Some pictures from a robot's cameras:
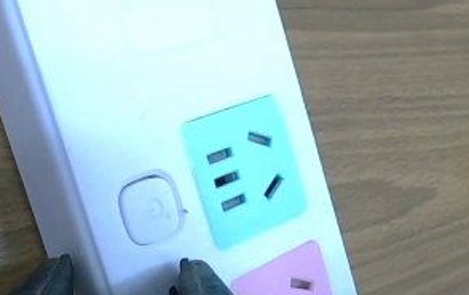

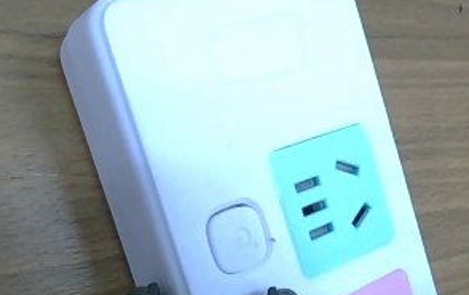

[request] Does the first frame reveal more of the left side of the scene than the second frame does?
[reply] no
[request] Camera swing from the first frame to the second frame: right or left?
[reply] left
